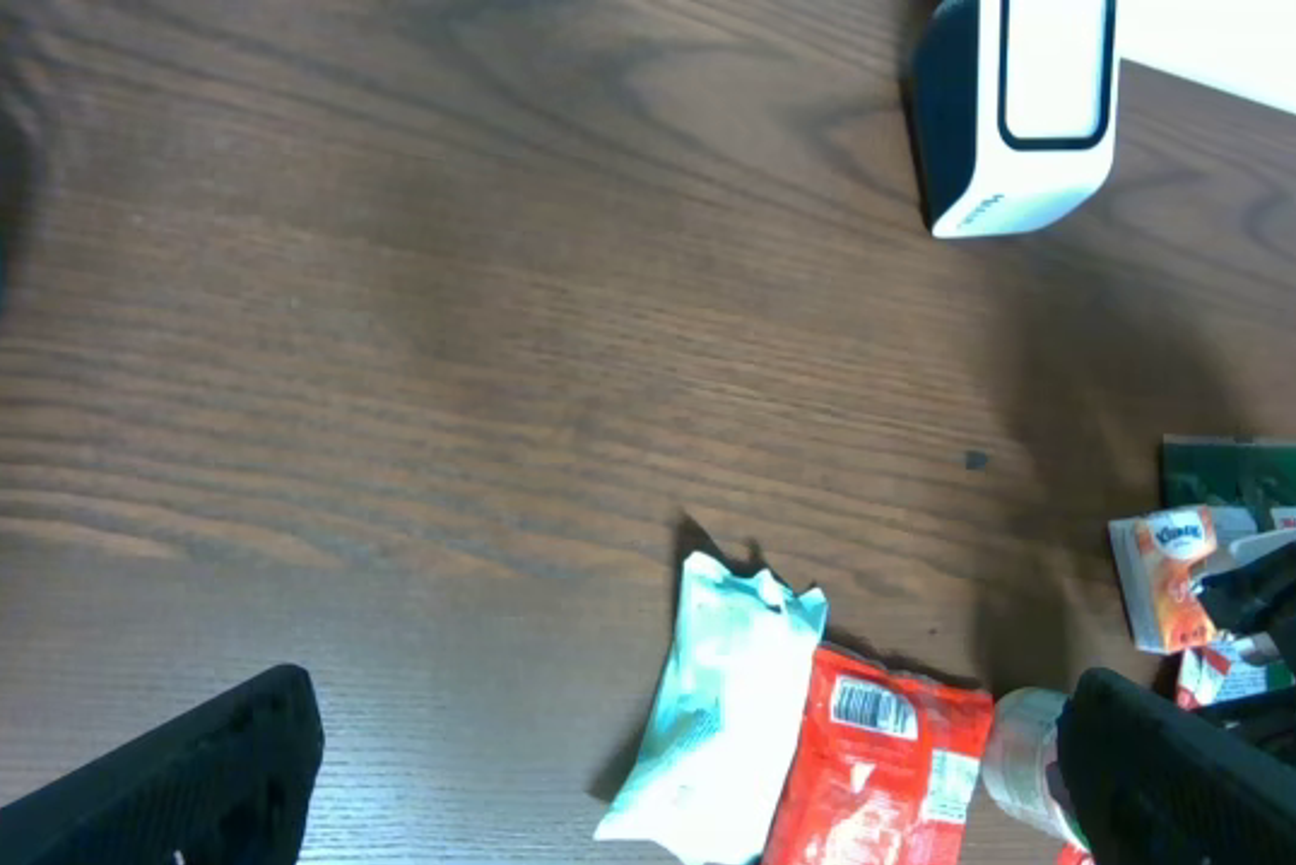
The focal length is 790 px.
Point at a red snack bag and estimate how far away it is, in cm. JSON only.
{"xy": [894, 731], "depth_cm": 36.3}
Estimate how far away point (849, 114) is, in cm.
43.6
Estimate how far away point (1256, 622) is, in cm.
27.3
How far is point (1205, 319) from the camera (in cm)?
50.0
